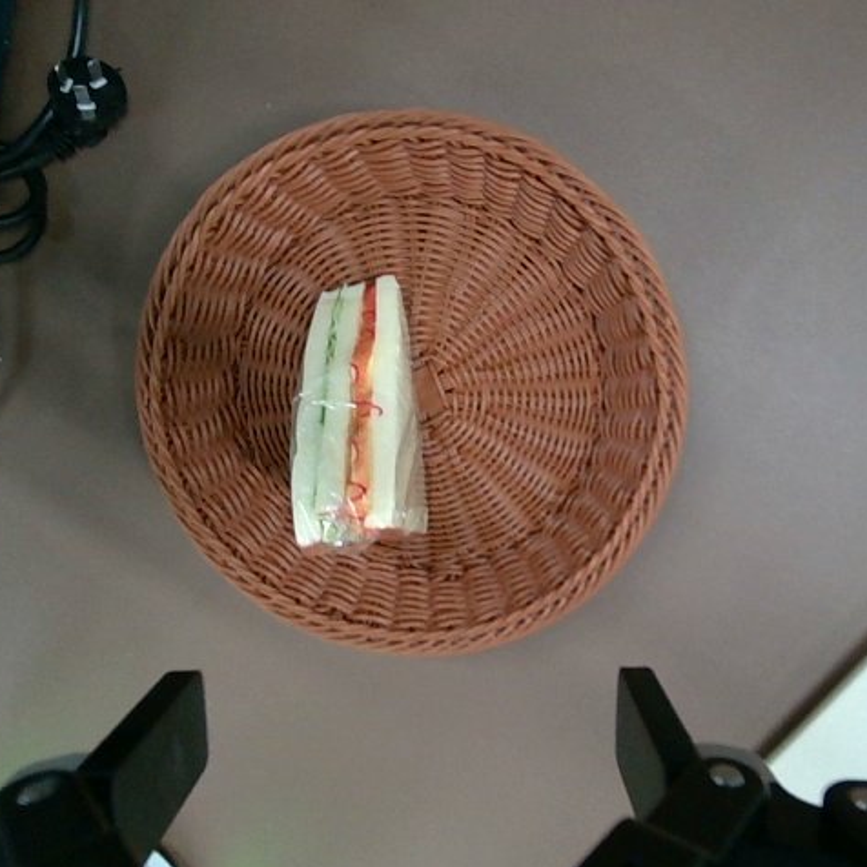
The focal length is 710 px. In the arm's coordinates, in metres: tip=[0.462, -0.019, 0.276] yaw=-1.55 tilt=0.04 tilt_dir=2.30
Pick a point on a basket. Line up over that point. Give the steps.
Basket: pixel (516, 365)
Spot straight below the gripper: (491, 452)
Offset right in the picture ~ 0.015 m
Offset up in the picture ~ 0.051 m
Picture right, in the arm's axes = (cos(yaw), sin(yaw)) = (cos(-1.55), sin(-1.55)) = (0.021, -1.000)
Picture up, in the arm's axes = (-sin(yaw), cos(yaw)) = (1.000, 0.021)
Move = offset right * picture right + offset up * picture up = 0.015 * (0.021, -1.000) + 0.051 * (1.000, 0.021) = (0.051, -0.014) m
New position = tip + move = (0.462, -0.019) + (0.051, -0.014) = (0.513, -0.033) m
Distance to move = sqrt(0.051**2 + (-0.014)**2) = 0.053 m
Lined up before the move (within 0.02 m)? 0.053 >= 0.02, so no
